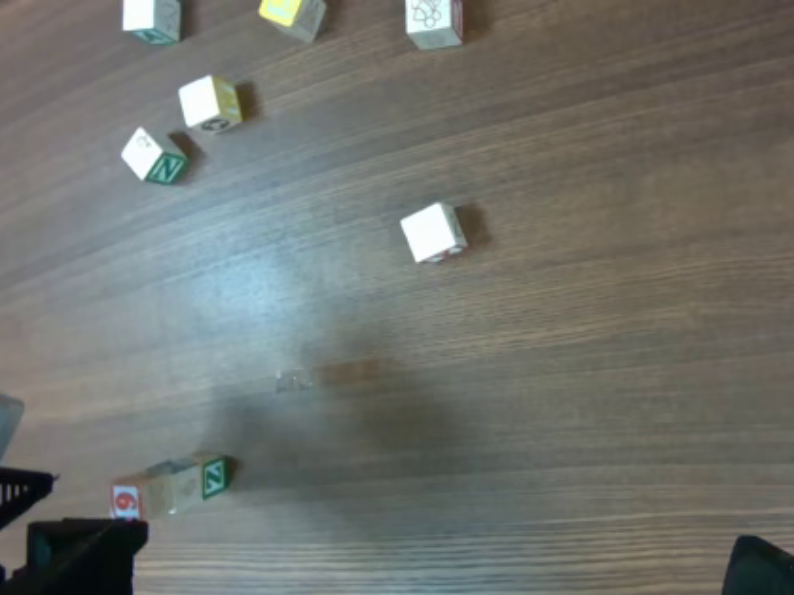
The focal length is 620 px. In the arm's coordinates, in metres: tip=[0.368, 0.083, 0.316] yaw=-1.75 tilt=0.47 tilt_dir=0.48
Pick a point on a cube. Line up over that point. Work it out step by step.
Cube: pixel (431, 226)
Where the gripper would land: (577, 365)
Gap right in the image ≈ -0.094 m
Gap up in the image ≈ 0.091 m
Image right, in the arm's axes = (cos(yaw), sin(yaw)) = (cos(-1.75), sin(-1.75)) = (-0.178, -0.984)
Image up, in the arm's axes = (-sin(yaw), cos(yaw)) = (0.984, -0.178)
Move = gap right · image right + gap up · image up = -0.094 · (-0.178, -0.984) + 0.091 · (0.984, -0.178) = (0.106, 0.076) m
Goal = tip + move = (0.368, 0.083) + (0.106, 0.076) = (0.474, 0.159) m
Distance to move = √(0.106² + 0.076²) = 0.130 m
Already lined up (within 0.02 m)? 0.130 ≥ 0.02, so no
